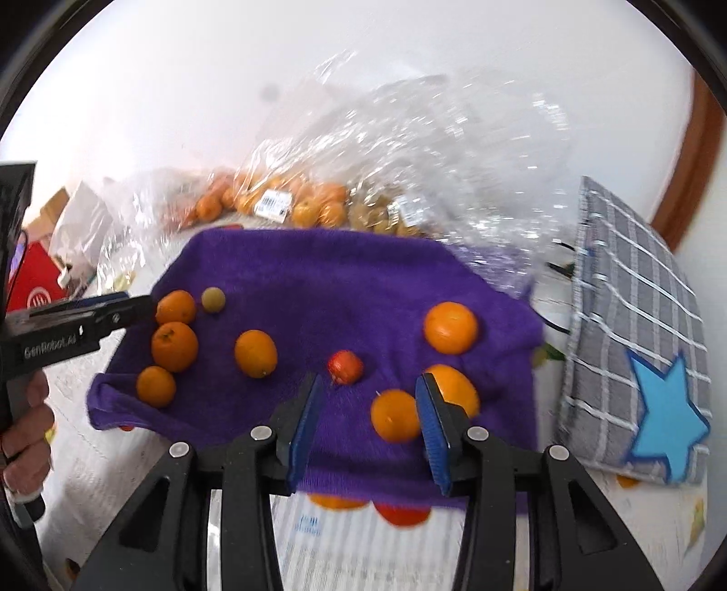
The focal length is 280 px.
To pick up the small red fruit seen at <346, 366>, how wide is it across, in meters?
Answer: Around 0.023m.
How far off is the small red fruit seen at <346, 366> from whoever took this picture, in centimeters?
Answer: Around 18.5cm.
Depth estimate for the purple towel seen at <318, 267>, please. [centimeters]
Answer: Around 26.9cm.
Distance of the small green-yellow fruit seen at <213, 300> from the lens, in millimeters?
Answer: Around 226mm.
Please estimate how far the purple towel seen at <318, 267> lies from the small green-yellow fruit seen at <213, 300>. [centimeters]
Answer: Around 10.6cm.
